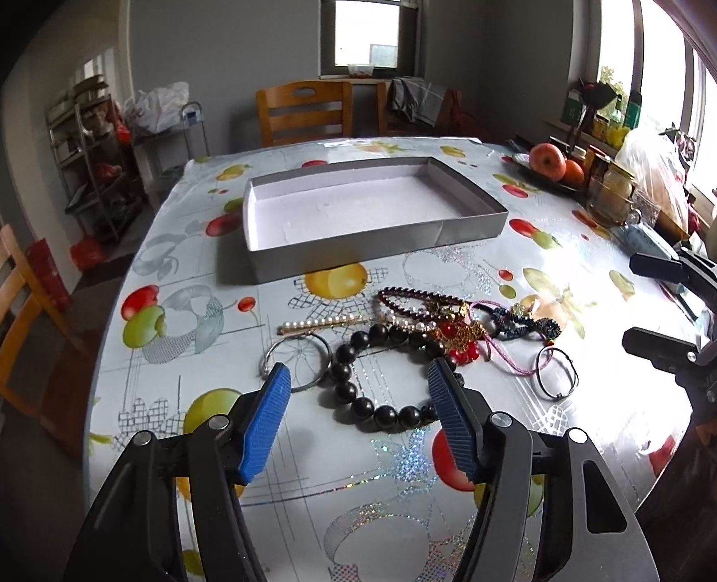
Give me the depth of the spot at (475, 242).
approximately 30.8 centimeters
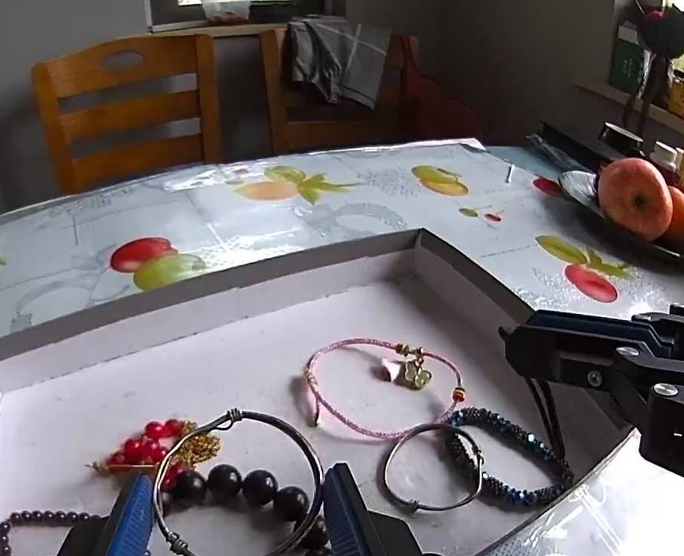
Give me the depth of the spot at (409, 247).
approximately 31.9 centimeters
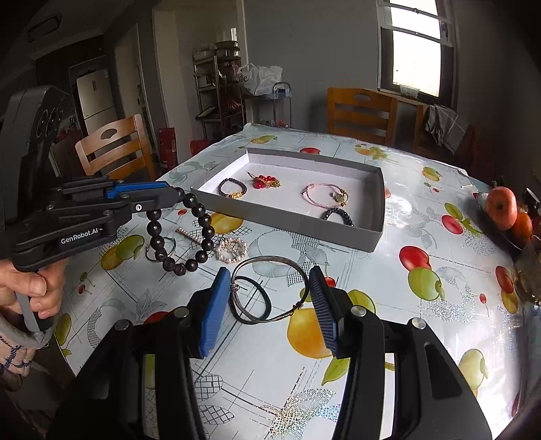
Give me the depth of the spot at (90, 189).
approximately 13.1 centimeters
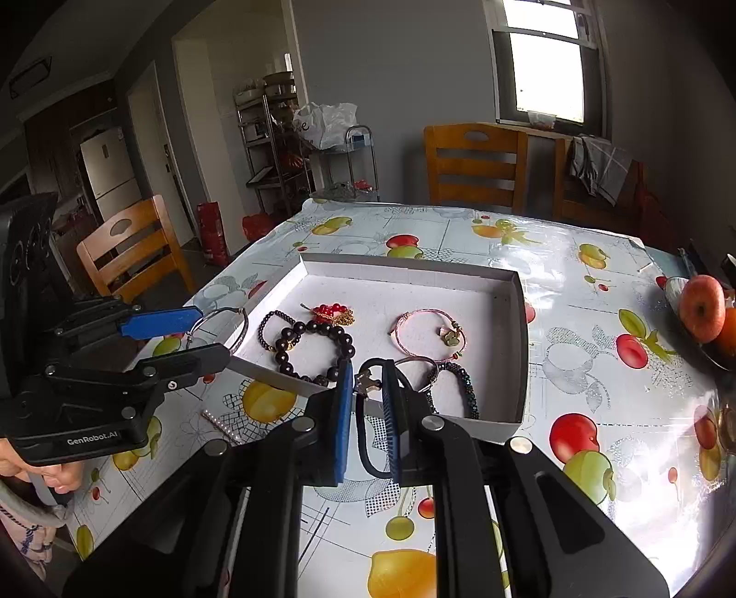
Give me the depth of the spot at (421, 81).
approximately 93.2 centimeters
